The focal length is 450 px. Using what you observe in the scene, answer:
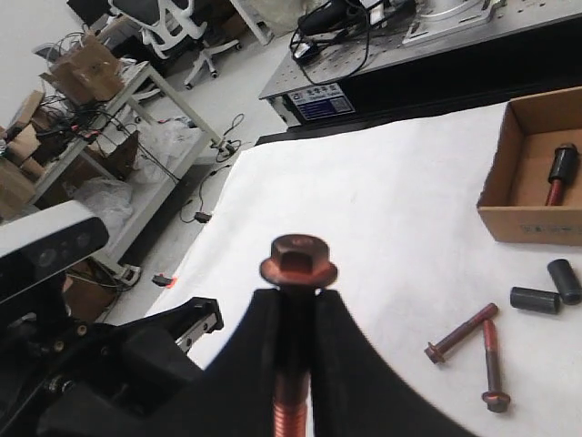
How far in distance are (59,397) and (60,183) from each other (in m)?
2.579

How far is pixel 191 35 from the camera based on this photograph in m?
3.358

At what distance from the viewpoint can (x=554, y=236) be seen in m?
0.368

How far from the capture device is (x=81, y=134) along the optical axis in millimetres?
2065

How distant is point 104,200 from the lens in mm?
2300

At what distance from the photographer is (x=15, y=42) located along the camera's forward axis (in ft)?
11.112

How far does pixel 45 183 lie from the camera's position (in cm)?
197.8

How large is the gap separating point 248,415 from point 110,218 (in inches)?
92.13

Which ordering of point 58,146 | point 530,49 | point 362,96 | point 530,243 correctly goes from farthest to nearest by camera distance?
point 58,146 > point 362,96 > point 530,49 > point 530,243

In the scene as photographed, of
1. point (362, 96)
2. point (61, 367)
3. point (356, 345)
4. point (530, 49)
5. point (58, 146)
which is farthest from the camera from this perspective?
point (58, 146)

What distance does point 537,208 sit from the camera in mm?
357

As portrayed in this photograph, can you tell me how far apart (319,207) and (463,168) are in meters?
0.193

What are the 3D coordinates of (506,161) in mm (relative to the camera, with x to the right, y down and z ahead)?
(207, -37, 437)

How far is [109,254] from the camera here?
2155 millimetres

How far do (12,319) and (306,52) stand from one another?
70.5cm

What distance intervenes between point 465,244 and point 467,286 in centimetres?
4.7

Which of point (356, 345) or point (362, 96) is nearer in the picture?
point (356, 345)

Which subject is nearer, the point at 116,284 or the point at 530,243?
the point at 530,243

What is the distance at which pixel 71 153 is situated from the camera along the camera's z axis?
6.728 ft

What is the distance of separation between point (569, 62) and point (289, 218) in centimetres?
39.0

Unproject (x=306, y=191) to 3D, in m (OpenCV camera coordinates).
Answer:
(0.016, -0.011, 0.643)

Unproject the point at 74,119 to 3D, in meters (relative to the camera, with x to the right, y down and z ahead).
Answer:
(-1.043, -0.373, 2.107)

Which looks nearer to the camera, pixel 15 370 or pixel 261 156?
pixel 15 370
